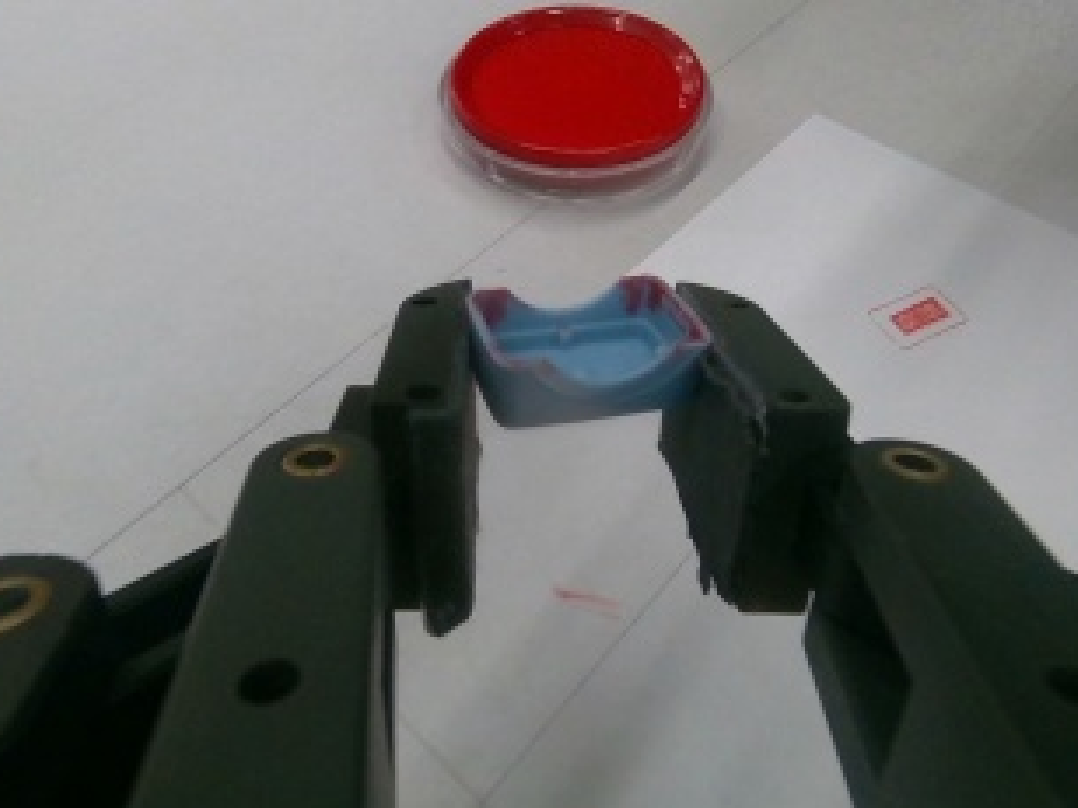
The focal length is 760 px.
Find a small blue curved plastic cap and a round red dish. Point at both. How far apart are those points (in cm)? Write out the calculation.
Small blue curved plastic cap: pixel (596, 358), depth ≈ 8.3 cm
Round red dish: pixel (575, 85), depth ≈ 22.5 cm
Difference across the image ≈ 9.3 cm
Depth difference = 22.5 - 8.3 = 14.2 cm
Straight-line distance = √(difference across the image² + depth difference²) = √(9.3² + 14.2²) = 17.0 cm
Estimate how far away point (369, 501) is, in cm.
7.1
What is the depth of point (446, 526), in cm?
8.3
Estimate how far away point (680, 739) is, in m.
0.14
